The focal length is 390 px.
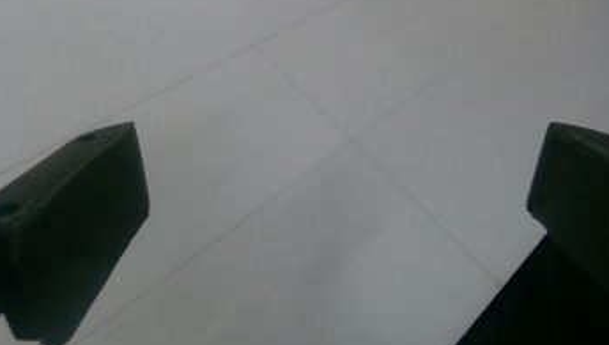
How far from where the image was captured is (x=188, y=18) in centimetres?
25.4

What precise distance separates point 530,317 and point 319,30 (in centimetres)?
20.9

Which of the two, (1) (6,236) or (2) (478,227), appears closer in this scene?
(1) (6,236)

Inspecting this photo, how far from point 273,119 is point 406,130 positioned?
0.08m

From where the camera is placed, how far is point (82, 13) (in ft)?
0.81

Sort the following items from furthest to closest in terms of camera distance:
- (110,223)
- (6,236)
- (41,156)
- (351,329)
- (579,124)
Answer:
1. (579,124)
2. (41,156)
3. (351,329)
4. (110,223)
5. (6,236)

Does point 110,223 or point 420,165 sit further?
point 420,165

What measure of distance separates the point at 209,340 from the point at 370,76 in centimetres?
17.7

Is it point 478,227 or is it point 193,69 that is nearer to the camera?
point 478,227

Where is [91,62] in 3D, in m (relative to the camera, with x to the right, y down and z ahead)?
(-0.125, -0.065, 0.228)

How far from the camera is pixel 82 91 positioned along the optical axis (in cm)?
21.8

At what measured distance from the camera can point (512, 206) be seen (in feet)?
0.69

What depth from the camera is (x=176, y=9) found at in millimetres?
257

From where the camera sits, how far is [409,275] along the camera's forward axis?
0.19m

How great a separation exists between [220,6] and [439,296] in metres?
0.23

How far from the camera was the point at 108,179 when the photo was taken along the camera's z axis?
2.90 inches

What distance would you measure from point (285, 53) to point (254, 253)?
0.436ft

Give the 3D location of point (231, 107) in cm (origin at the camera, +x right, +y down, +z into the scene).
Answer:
(-4.2, -3.8, 22.3)

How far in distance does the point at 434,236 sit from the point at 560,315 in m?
0.07

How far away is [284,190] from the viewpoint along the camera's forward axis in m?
0.20

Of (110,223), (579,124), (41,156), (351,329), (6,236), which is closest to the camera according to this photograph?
(6,236)

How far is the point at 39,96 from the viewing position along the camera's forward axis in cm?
21.3

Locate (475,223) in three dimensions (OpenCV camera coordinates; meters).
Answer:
(0.092, 0.027, 0.203)
